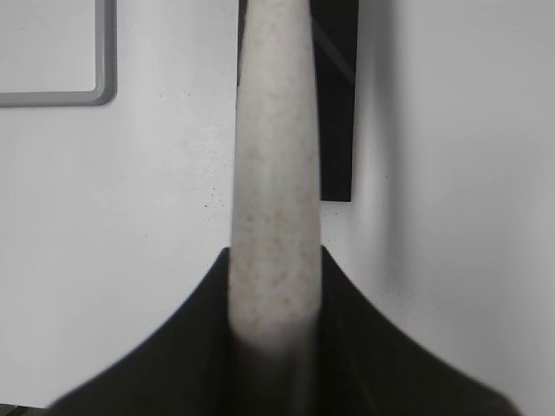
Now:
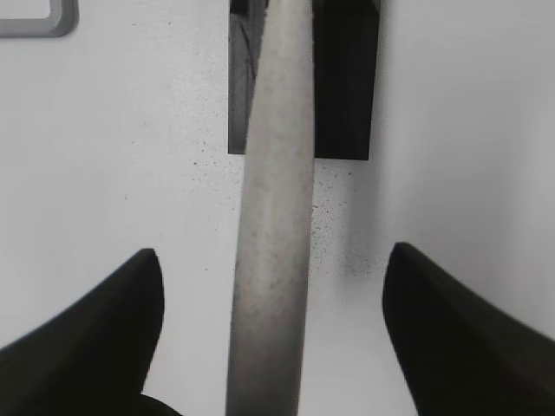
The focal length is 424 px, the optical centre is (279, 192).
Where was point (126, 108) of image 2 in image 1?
[150, 161]
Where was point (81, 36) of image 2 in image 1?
[117, 105]
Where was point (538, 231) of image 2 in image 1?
[500, 262]
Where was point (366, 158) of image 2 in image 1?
[348, 199]
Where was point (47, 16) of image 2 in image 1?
[92, 89]
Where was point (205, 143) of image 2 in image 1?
[214, 189]
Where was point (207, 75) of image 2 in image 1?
[218, 134]
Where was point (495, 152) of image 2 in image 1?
[457, 194]
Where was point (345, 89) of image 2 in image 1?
[329, 143]
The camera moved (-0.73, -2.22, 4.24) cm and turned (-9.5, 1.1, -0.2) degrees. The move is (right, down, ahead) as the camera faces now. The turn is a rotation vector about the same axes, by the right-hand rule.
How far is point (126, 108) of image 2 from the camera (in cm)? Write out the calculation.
In image 1: (150, 161)
Lens distortion: small
Corrected for the turn = (150, 161) rotated by (9.5, -1.1, 0.2) degrees = (138, 88)
Parallax in y = 88 - 108 = -20 px
Pixels from centre = 88 - 192 = -104 px
Depth = (focal length * move down - pixels from centre * move ahead) / parallax = (424 * (-2.22) - (-104) * 4.24) / (-20) = (-941.28 - (-440.96)) / (-20) = -500.32 / (-20) = 25.0 cm
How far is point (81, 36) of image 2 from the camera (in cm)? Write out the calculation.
In image 1: (117, 105)
Lens distortion: small
Corrected for the turn = (117, 105) rotated by (9.5, -1.1, 0.2) degrees = (100, 27)
Parallax in x = 100 - 81 = 19 px
Pixels from centre = 100 - 279 = -179 px
Depth = (focal length * move right - pixels from centre * move ahead) / parallax = (424 * (-0.73) - (-179) * 4.24) / 19 = (-309.52 - (-758.96)) / 19 = 449.44 / 19 = 23.7 cm
